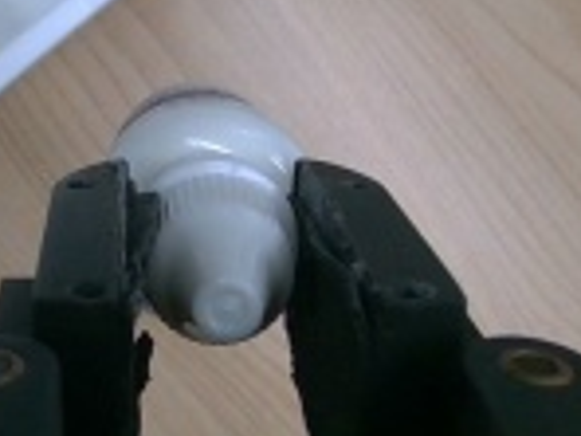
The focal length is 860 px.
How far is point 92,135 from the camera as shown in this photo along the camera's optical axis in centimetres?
28.0

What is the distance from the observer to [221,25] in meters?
0.286

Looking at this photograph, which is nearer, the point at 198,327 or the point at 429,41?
the point at 198,327

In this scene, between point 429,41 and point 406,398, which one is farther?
point 429,41

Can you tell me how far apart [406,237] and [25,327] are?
0.040 meters

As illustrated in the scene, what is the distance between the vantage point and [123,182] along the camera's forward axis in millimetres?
108

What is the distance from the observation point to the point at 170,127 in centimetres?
12.0

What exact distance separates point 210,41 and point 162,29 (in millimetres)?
16

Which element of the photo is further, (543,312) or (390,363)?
(543,312)

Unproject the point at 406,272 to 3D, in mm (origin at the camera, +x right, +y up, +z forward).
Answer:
(11, -5, 85)

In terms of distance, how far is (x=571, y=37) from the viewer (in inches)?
12.39

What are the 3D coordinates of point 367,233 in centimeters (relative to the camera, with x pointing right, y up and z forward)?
(0.8, -0.2, 9.2)

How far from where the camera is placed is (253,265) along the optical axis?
0.314 ft

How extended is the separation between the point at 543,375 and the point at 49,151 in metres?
0.228

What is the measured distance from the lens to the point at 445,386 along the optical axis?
0.082 meters

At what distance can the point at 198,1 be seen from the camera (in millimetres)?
283

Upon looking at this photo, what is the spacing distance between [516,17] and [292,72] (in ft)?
0.264
